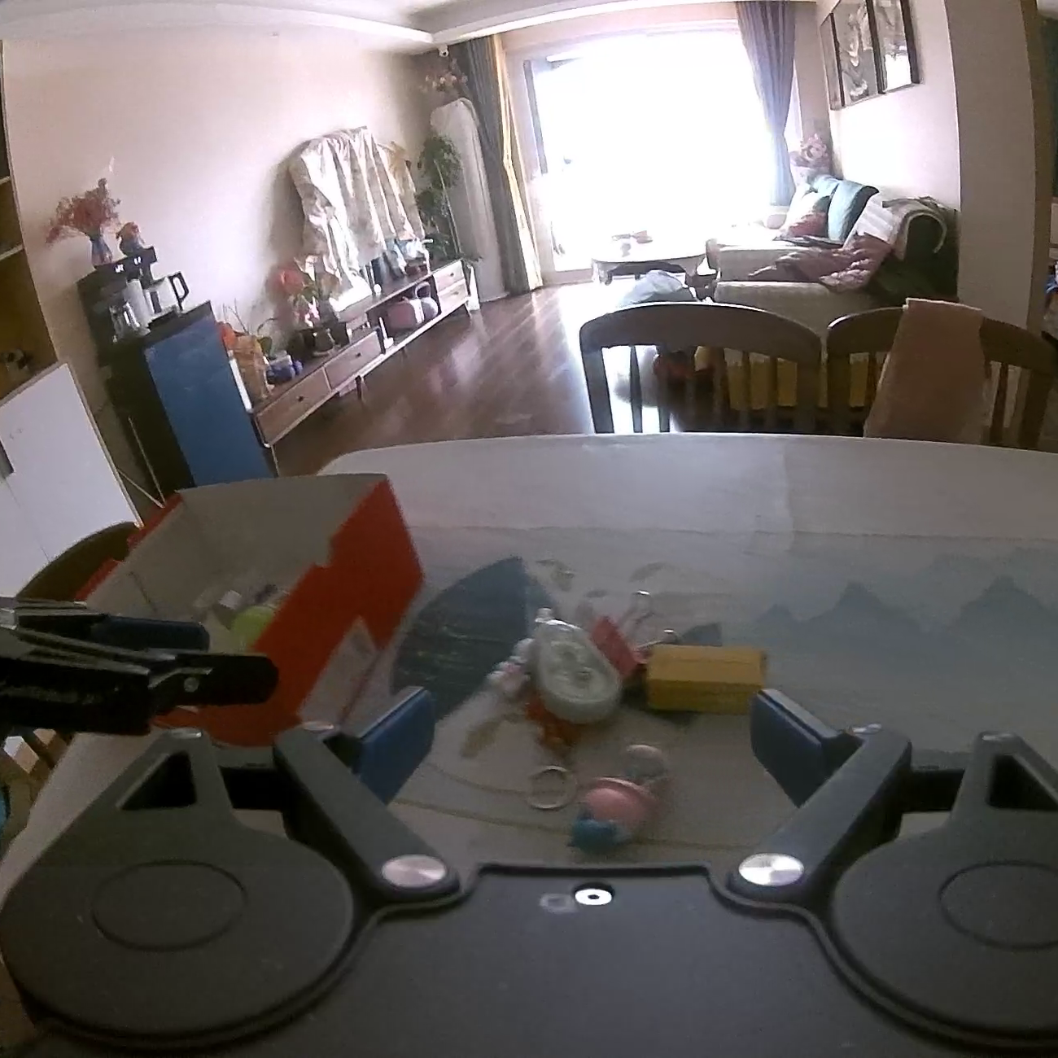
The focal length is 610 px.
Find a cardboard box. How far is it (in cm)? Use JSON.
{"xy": [682, 677], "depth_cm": 35.7}
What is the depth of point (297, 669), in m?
0.354
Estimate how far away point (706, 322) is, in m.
1.006
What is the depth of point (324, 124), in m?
2.773
